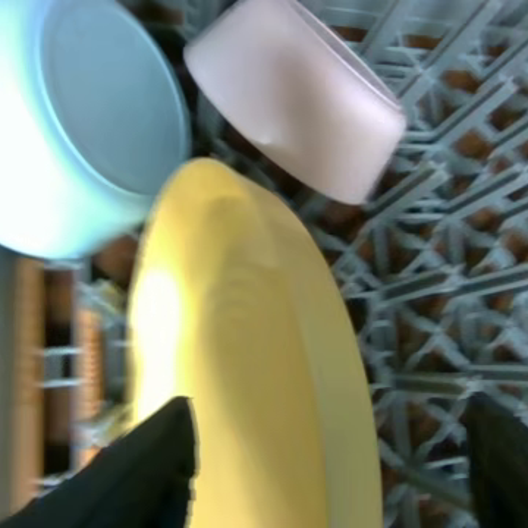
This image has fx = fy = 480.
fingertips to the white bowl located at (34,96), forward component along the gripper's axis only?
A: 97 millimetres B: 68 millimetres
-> A
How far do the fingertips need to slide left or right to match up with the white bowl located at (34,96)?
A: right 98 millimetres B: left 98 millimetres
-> B
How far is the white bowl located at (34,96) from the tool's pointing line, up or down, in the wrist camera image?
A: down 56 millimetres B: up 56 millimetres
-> B
